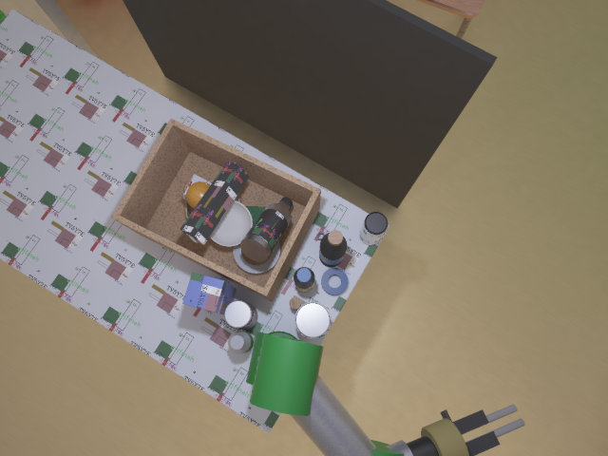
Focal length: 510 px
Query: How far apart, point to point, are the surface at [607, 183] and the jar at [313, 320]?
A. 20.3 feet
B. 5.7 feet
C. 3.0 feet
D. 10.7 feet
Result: B
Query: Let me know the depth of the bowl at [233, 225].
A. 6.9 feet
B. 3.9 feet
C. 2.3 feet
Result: B
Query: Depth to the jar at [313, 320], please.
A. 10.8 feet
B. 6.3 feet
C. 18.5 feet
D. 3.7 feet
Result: D
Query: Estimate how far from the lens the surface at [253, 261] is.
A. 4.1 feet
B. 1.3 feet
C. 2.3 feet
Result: A
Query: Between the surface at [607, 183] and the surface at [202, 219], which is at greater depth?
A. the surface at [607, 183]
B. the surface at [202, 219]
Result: A
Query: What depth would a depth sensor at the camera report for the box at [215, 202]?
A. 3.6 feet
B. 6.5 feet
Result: A
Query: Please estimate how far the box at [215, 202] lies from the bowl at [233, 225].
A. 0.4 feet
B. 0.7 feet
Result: A
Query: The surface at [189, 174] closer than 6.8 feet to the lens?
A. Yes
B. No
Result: A
